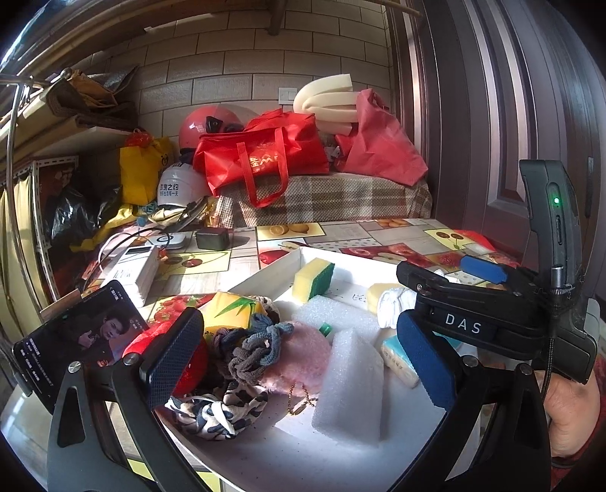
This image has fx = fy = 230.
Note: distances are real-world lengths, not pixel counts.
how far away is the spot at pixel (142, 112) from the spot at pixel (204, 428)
Roughly 1.192 m
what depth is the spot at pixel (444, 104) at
Roughly 0.627 m
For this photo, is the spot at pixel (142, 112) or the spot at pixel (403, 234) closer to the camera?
The spot at pixel (403, 234)
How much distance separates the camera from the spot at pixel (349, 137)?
Roughly 0.788 m
